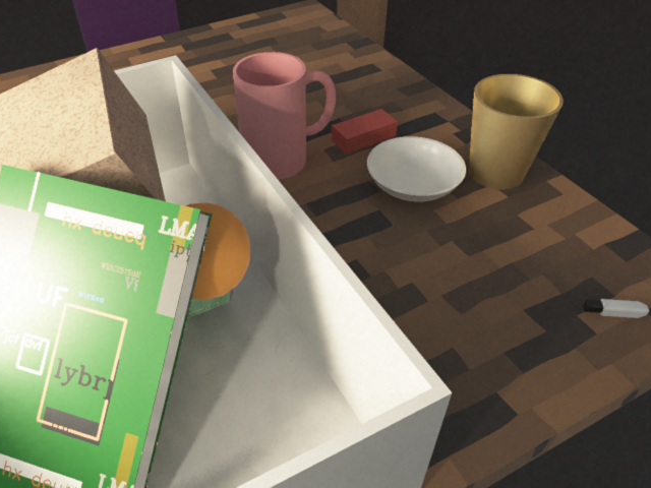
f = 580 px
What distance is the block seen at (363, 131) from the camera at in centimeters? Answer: approx. 62.4 cm
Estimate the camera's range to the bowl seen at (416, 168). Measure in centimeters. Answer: approx. 60.5 cm
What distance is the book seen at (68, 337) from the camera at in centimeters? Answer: approx. 33.4 cm
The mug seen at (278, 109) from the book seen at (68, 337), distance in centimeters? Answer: approx. 29.2 cm
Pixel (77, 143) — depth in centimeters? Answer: approx. 36.8 cm
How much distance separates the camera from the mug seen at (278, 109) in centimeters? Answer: approx. 53.8 cm
